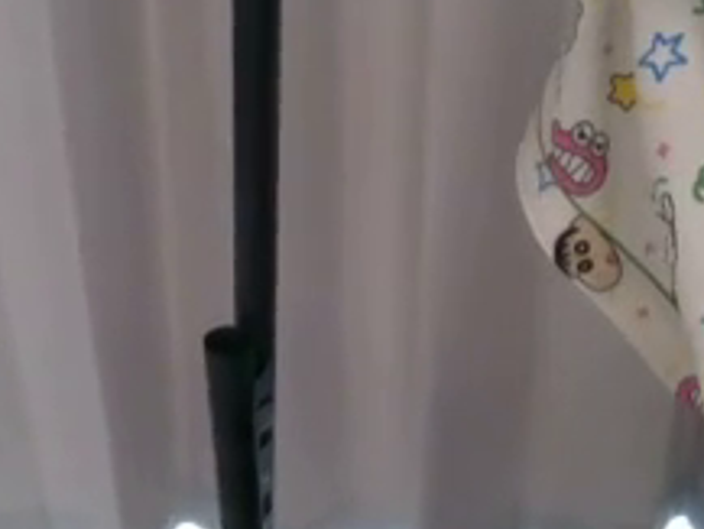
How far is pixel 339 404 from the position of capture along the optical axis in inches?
49.68

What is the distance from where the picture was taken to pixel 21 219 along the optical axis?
1064 millimetres

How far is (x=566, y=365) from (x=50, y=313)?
0.570m

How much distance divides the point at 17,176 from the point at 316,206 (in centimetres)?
30.3

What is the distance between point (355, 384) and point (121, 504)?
34.2cm

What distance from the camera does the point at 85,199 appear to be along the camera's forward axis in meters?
1.067

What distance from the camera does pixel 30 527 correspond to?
1.318 m

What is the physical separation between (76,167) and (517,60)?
1.444 feet

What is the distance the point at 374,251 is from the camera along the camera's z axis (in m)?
1.126

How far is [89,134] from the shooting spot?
1028mm

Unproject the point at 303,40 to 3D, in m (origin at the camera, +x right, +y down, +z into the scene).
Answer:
(-0.050, -0.212, 0.999)

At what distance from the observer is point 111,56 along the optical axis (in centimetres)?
99.0

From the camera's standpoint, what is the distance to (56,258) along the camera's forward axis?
1100mm

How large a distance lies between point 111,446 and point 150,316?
202 mm

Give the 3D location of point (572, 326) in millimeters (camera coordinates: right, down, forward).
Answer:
(230, 65, 1158)

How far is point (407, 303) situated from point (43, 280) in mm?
392

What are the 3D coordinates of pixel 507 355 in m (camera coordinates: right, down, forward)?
(0.168, 0.100, 1.203)

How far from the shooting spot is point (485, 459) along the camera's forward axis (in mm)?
1307
